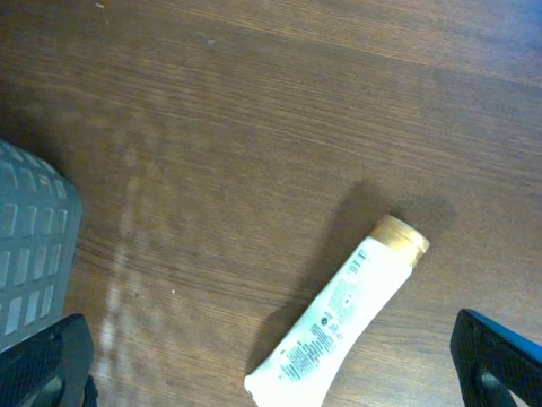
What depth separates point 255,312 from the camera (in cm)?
35.4

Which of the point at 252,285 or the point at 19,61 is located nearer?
the point at 252,285

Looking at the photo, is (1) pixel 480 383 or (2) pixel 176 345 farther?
(2) pixel 176 345

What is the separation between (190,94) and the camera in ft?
1.220

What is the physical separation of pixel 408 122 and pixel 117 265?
31.9cm

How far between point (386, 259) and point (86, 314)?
294 millimetres

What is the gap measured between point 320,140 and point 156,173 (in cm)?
16.7

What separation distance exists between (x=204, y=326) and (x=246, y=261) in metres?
0.075

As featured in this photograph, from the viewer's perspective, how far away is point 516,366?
0.234 feet

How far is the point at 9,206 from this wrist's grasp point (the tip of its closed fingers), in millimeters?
239

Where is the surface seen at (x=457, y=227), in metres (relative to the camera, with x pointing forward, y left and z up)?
(0.347, -0.178, -0.023)

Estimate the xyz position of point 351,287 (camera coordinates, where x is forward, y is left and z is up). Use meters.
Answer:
(0.313, -0.069, -0.072)

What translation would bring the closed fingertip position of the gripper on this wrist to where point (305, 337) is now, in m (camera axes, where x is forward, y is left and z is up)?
(0.229, -0.031, -0.085)

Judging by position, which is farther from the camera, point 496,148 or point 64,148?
point 64,148

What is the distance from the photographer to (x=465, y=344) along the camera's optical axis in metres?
0.090

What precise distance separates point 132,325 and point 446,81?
0.391 m

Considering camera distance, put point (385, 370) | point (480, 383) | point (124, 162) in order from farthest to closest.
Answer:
point (124, 162) > point (385, 370) > point (480, 383)

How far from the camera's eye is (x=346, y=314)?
12.19 inches

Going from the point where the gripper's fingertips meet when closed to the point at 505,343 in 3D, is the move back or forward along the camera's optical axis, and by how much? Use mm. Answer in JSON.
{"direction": "back", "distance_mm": 19}

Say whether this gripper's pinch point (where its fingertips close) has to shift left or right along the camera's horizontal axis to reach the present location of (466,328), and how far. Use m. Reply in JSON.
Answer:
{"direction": "right", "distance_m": 0.049}

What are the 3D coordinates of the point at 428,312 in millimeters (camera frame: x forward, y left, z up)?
(344, -149, -103)

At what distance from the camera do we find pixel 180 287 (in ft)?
1.182

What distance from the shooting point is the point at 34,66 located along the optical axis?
384 millimetres

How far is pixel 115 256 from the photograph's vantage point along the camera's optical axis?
0.366 m

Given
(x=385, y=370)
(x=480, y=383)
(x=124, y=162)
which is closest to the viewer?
(x=480, y=383)

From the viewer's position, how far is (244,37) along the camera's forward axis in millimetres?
373

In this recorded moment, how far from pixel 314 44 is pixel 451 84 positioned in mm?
140
